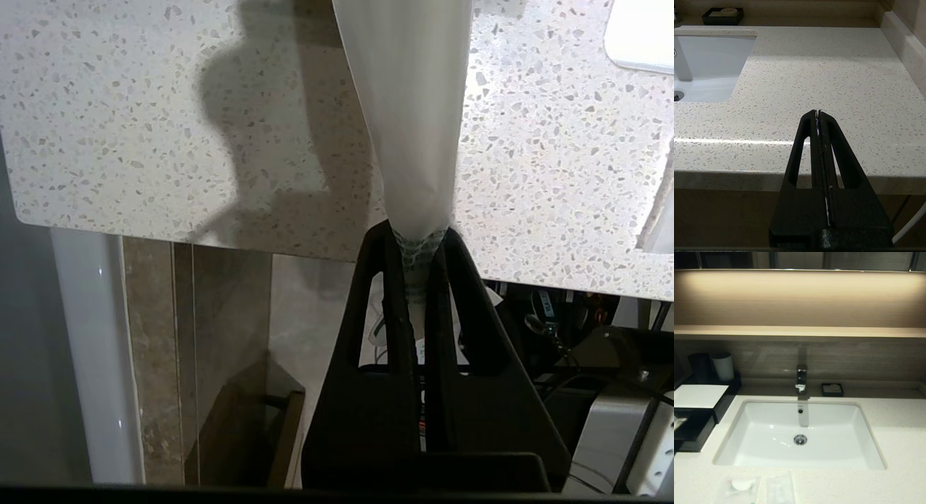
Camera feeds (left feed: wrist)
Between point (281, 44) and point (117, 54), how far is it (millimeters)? 86mm.
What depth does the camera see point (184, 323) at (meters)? 0.643m.
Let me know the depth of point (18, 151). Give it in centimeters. 27.3cm.
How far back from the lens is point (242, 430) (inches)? 42.7in.
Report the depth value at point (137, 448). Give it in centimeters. 67.7cm.
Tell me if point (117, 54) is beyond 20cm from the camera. Yes.
